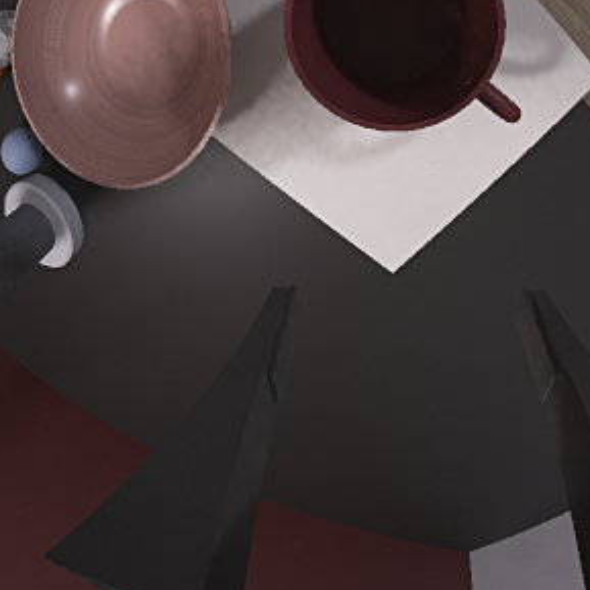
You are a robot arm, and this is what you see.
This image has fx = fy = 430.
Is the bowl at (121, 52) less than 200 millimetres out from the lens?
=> nope
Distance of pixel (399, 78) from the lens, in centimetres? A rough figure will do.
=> approx. 23 centimetres
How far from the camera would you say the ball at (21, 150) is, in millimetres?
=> approx. 289 millimetres
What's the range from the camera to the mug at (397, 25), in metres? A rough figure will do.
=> approx. 0.21 metres
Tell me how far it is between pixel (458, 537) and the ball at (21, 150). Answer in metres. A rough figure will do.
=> approx. 0.90 metres
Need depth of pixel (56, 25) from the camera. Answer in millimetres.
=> approx. 225 millimetres
